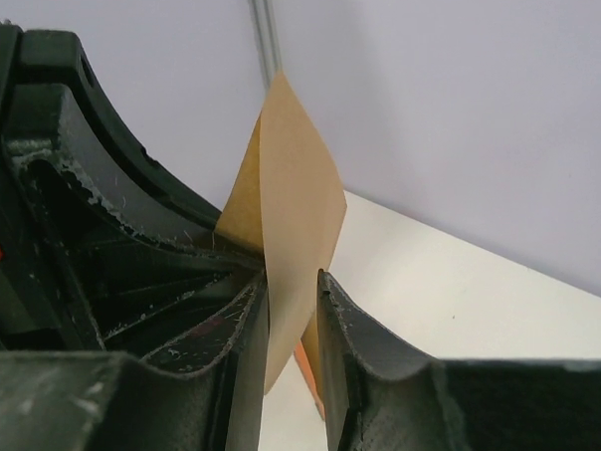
Query: Determine the distance from the surface at (542,151) to the surface at (195,313). Answer in millimeters.
Result: approximately 567 mm
Query: Given the surface at (587,289) and the surface at (73,293), return the one farther from the camera.
Result: the surface at (587,289)
Query: Let me know the depth of the surface at (542,407). Answer in millimeters.
Result: approximately 31 mm
Query: Is the surface at (130,52) less than 300 mm from the camera? Return a boolean.
Result: false
Query: Is the distance from the camera to the surface at (195,313) greater than the distance to the surface at (543,316)? Return a boolean.
Result: false
Query: Distance of the surface at (542,151) from the lens? Answer in millimeters.
Result: approximately 541 mm
